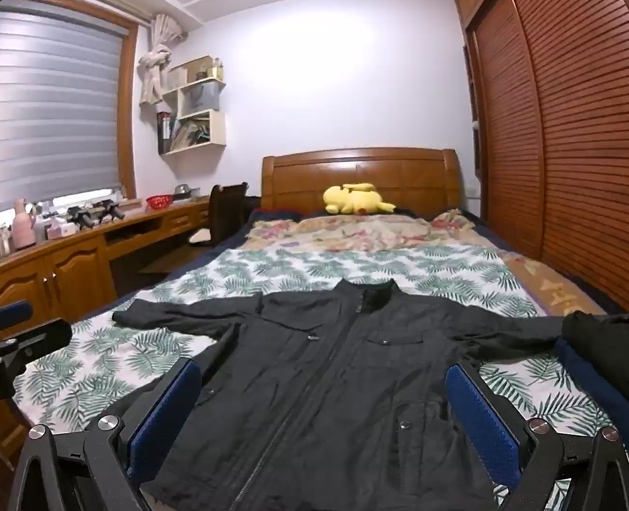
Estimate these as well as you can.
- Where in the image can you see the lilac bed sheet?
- not in frame
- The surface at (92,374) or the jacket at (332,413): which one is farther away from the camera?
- the surface at (92,374)
